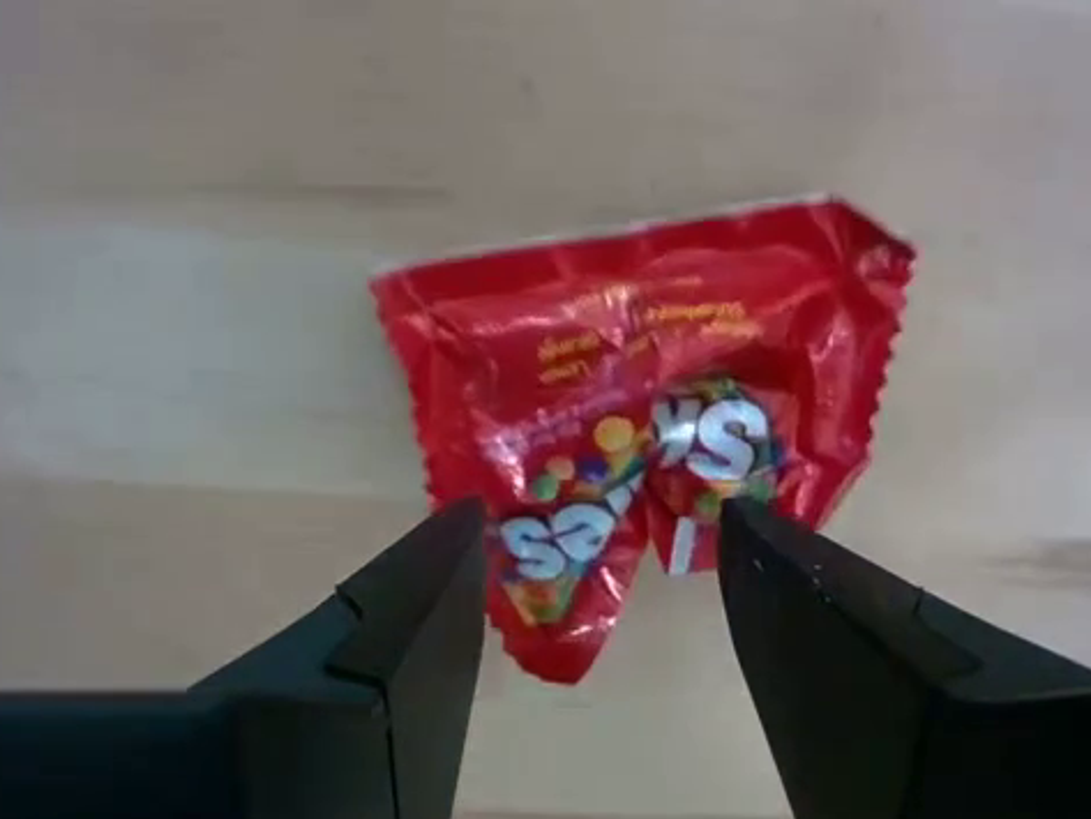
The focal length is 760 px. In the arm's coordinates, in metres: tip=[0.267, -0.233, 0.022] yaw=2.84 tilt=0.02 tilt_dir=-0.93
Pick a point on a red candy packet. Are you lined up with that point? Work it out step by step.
Red candy packet: pixel (653, 464)
Going straight down, the gripper lands at: (620, 508)
Error right in the picture ≈ 0.005 m
Error up in the picture ≈ 0.007 m
Picture right, in the arm's axes = (cos(yaw), sin(yaw)) = (cos(2.84), sin(2.84)) = (-0.955, 0.297)
Picture up, in the arm's axes = (-sin(yaw), cos(yaw)) = (-0.297, -0.955)
Move = error right * picture right + error up * picture up = 0.005 * (-0.955, 0.297) + 0.007 * (-0.297, -0.955) = (-0.007, -0.005) m
Target = tip + move = (0.267, -0.233) + (-0.007, -0.005) = (0.260, -0.238) m
Distance to move = sqrt((-0.007)^2 + (-0.005)^2) = 0.009 m
Lined up (within 0.02 m)? 0.009 < 0.02, so yes
